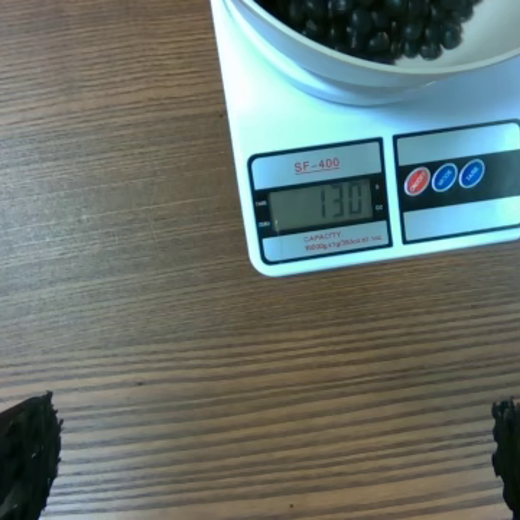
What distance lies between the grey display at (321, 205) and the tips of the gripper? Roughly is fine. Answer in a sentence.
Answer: Distance from the claw tips to the grey display at (321, 205) is estimated at 16 cm.
